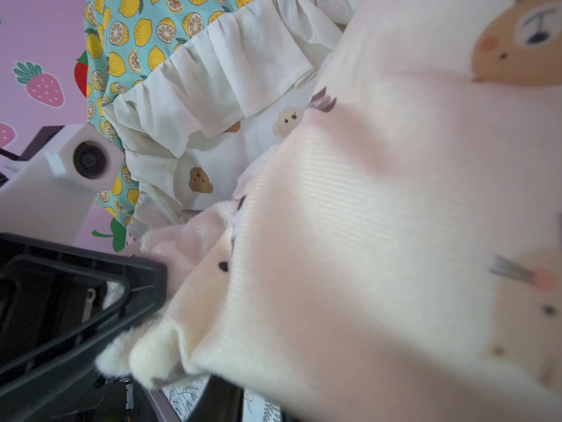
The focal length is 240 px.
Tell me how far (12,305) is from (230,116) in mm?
221

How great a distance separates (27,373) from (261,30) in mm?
268

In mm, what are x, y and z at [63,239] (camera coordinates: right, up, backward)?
(-120, -15, -119)

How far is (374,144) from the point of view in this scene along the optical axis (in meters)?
0.07

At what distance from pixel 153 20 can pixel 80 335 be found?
0.27m

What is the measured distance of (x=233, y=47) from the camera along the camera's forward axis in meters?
0.22

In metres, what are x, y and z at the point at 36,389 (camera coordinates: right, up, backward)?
(-0.082, -0.056, -0.072)

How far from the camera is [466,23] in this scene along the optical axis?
0.269 ft

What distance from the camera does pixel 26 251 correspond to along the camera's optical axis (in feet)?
0.28

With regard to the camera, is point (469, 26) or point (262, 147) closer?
point (469, 26)

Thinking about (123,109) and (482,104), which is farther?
(123,109)

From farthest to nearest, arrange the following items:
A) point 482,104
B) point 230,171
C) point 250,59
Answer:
point 230,171
point 250,59
point 482,104

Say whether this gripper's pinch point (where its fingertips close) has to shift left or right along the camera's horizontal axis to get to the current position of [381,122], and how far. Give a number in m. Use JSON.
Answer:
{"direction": "right", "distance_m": 0.039}

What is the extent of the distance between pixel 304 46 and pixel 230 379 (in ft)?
0.89

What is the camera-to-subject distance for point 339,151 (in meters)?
0.07

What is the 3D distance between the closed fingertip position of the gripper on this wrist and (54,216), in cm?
12.3

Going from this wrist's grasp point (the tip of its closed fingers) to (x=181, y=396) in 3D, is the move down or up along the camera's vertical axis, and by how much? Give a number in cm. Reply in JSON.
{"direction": "down", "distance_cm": 19.6}

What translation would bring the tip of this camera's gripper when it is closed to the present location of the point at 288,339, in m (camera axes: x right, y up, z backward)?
(0.010, 0.015, 0.026)

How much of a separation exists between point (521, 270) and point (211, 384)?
8.1cm

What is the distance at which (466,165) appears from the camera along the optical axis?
62 mm

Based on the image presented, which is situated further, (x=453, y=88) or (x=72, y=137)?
(x=72, y=137)

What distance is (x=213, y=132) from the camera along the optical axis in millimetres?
253

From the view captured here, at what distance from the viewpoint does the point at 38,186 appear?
0.357ft

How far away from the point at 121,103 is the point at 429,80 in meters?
0.29

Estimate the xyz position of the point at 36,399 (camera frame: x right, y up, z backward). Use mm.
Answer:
(-85, -61, -74)

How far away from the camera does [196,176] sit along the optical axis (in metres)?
0.29

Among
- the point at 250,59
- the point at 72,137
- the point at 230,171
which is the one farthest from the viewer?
the point at 230,171
